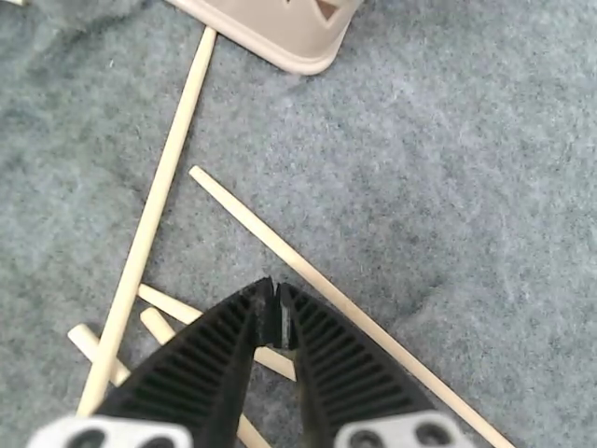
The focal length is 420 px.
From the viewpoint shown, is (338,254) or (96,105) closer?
(96,105)

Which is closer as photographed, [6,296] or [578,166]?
[6,296]

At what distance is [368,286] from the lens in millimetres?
172

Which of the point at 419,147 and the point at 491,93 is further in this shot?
the point at 491,93

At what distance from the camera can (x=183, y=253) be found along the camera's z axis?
5.82 inches

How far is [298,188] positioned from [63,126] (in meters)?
0.085

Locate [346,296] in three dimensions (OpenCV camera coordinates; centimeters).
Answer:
(1.5, 2.9, 16.7)

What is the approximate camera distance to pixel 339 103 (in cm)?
18.4

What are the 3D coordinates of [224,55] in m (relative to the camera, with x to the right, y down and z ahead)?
(-0.033, -0.067, 0.169)

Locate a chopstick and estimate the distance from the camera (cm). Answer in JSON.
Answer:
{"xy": [326, 289], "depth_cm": 16.3}

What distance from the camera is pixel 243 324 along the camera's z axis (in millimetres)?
108

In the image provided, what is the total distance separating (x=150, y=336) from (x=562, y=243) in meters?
0.196

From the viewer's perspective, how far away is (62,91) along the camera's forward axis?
0.471ft

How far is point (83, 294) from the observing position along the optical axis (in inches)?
5.27

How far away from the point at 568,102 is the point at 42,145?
25.4 cm

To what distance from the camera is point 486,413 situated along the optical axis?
177 millimetres

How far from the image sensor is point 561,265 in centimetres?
20.9

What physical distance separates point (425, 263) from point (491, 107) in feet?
0.301
